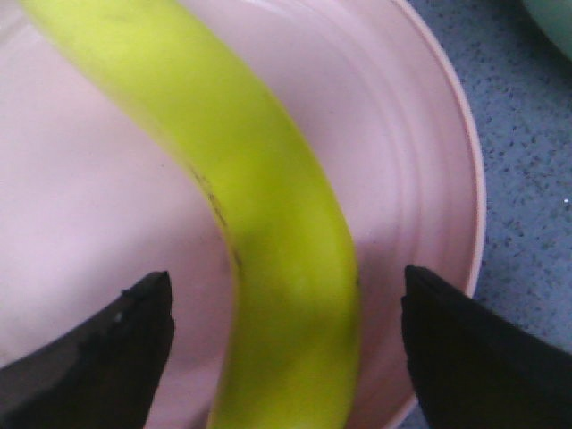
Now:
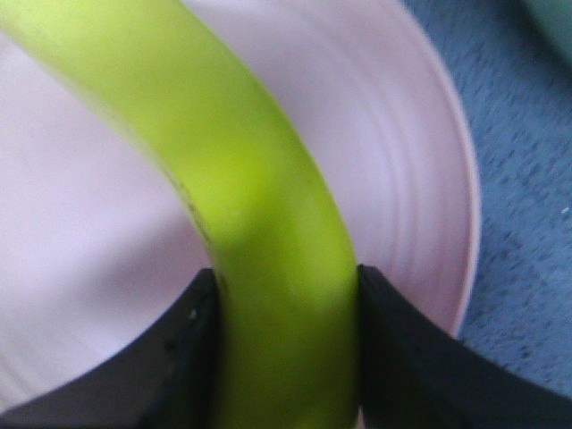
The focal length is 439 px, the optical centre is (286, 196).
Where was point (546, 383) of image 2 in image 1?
hidden
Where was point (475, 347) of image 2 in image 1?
hidden
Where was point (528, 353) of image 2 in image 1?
hidden
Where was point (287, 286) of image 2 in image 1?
moved
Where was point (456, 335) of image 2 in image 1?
hidden
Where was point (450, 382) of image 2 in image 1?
on the gripper
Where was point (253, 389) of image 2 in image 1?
on the gripper
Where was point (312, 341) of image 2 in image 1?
on the gripper
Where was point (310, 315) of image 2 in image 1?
on the gripper
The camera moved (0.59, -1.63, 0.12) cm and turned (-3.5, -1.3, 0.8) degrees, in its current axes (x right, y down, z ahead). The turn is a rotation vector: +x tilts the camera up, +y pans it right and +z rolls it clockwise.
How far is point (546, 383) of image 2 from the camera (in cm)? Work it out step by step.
Same point in image 1: hidden, so can't triangulate
Estimated depth ≈ 16.2 cm
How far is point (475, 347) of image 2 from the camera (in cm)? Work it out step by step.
Same point in image 1: hidden, so can't triangulate
Estimated depth ≈ 16.2 cm
